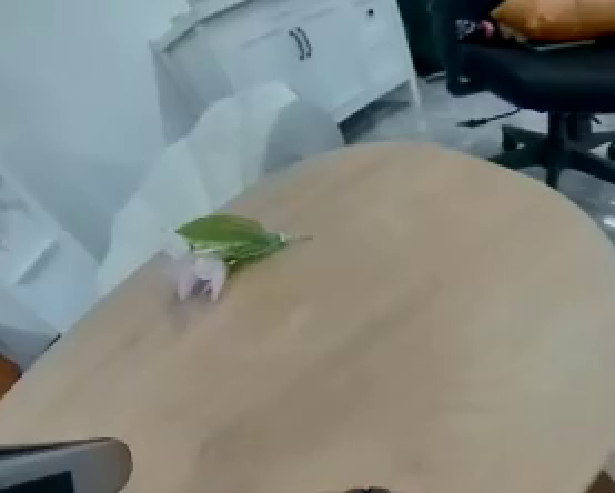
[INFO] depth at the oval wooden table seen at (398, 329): 0.211m
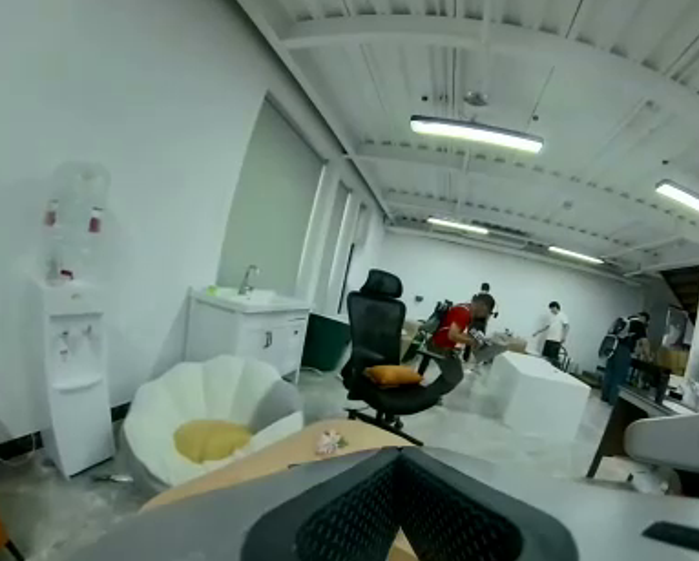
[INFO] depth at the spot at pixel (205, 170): 1.755m
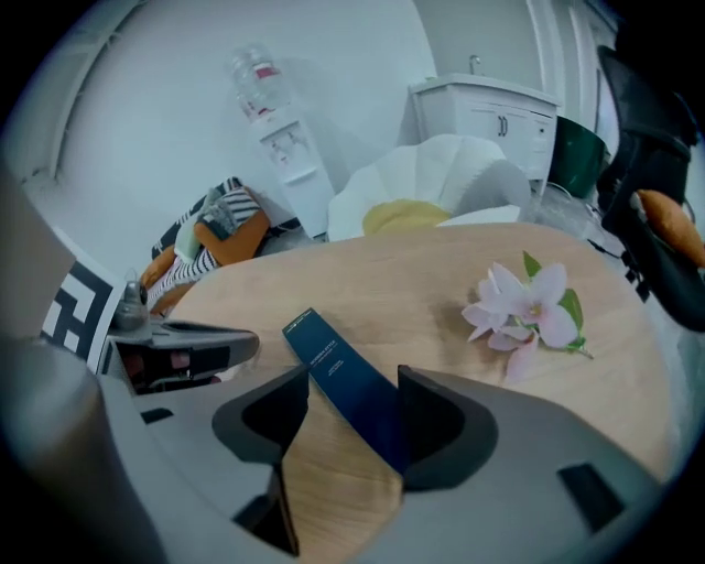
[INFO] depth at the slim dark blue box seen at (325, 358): 0.130m
